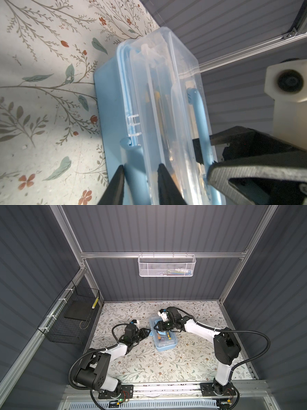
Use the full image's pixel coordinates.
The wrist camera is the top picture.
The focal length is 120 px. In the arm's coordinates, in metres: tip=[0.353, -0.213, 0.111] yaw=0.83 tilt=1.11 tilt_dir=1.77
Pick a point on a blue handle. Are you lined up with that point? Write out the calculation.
Blue handle: at (201, 111)
Going straight down, the gripper lands at: (140, 171)
Offset right in the image ≈ 0.040 m
Offset up in the image ≈ 0.048 m
Image right, in the arm's axes = (cos(yaw), sin(yaw)) = (cos(0.83), sin(0.83)) = (0.675, 0.738)
Image up, in the arm's axes = (-sin(yaw), cos(yaw)) = (-0.738, 0.675)
Move = offset right × image right + offset up × image up = 0.040 × (0.675, 0.738) + 0.048 × (-0.738, 0.675) = (-0.008, 0.062) m
Goal = tip + move = (0.353, -0.213) + (-0.008, 0.062) = (0.345, -0.151) m
Distance to move = √((-0.008)² + 0.062²) = 0.063 m
Lined up (within 0.02 m)? 0.063 ≥ 0.02, so no
